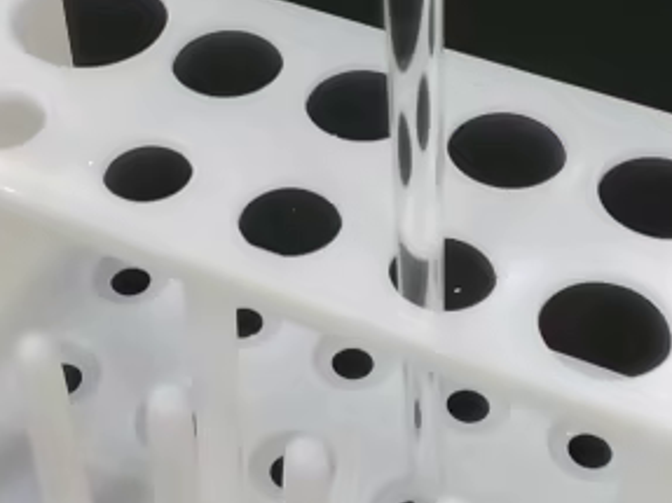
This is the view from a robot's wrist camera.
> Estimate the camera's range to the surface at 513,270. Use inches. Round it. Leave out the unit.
9
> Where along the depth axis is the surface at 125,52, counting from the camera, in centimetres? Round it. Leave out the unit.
30
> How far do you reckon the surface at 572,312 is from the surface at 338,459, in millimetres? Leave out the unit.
87
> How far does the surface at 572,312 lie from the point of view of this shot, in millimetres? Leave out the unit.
245
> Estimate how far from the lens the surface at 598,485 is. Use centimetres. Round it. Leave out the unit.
31
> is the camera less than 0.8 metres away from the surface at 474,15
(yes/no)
yes
